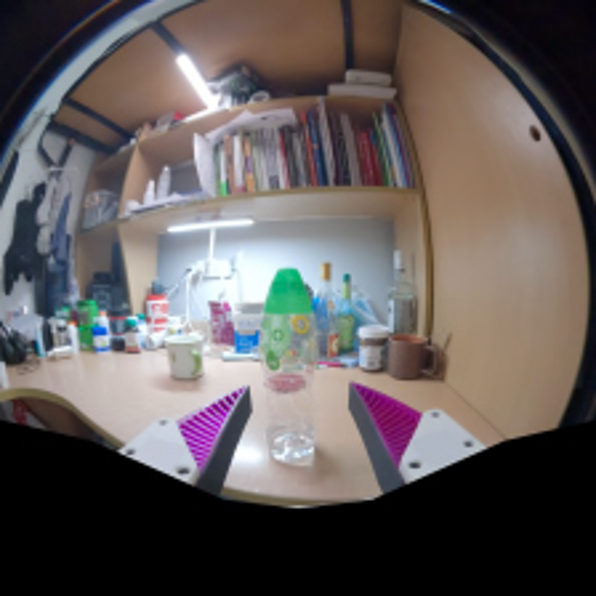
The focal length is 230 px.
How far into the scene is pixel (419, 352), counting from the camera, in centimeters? approximately 46.1 cm
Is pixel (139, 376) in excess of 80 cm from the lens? no
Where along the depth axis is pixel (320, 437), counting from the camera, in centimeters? approximately 28.5 cm
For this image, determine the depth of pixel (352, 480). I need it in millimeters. approximately 189 mm
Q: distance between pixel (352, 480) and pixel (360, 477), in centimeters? approximately 1.0 cm
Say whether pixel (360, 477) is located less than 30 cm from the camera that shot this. yes
